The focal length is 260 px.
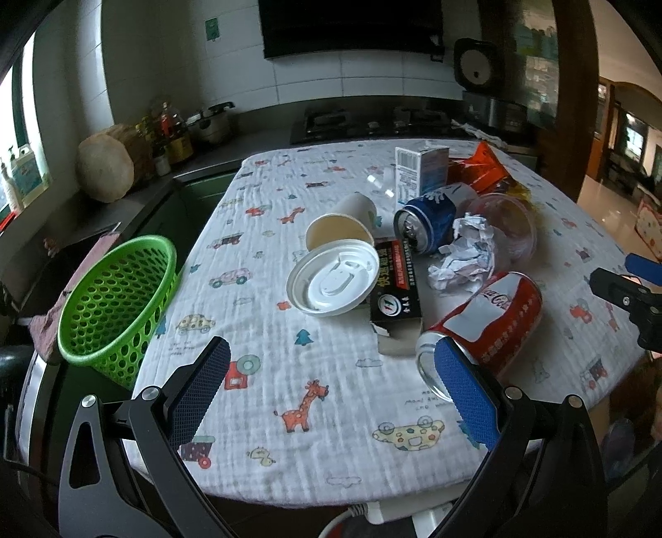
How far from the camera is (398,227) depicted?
11.28 inches

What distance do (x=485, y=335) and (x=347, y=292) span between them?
130 millimetres

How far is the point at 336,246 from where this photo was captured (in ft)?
0.90

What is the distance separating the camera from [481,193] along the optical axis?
0.987 ft

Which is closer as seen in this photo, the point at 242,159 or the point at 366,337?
the point at 366,337

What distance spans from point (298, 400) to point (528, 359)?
206 mm

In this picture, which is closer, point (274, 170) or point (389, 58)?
point (274, 170)

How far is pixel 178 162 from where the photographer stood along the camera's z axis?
896 mm

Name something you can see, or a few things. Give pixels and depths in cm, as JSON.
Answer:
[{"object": "crushed red cola can", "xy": [484, 323], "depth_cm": 14.2}, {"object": "green basket", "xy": [114, 298], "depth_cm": 37.0}, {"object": "paper cup", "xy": [344, 226], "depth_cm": 25.2}, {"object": "black carton", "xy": [395, 286], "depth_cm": 23.0}, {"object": "white milk box", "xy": [420, 170], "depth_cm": 26.7}, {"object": "crumpled paper ball", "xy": [466, 257], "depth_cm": 21.6}]

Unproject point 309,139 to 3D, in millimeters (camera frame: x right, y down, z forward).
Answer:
(-84, -452, 822)

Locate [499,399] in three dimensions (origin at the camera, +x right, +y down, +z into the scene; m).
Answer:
(0.055, 0.044, 0.063)

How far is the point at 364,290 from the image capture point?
8.37 inches

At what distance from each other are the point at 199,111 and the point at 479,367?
1.25 meters

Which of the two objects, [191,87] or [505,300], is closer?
[505,300]

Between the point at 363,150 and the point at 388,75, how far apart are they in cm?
81.6

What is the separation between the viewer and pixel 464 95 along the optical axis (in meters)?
0.89

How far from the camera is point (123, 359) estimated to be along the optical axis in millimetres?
227

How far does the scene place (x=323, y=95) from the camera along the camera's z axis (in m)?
1.07
